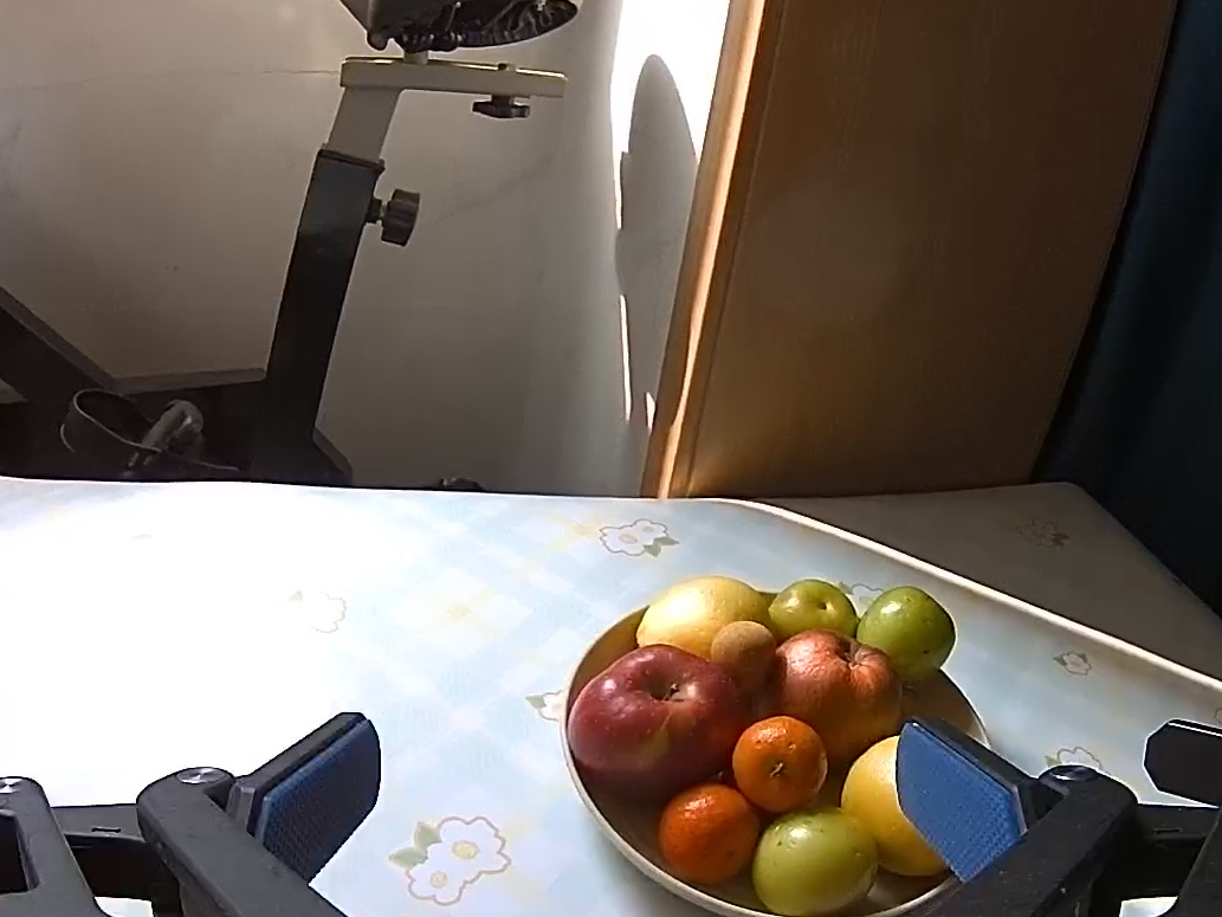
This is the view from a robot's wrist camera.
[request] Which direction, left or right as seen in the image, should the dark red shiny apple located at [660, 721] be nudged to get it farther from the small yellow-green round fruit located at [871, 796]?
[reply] left
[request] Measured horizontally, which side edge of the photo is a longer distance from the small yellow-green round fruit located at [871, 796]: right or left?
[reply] left
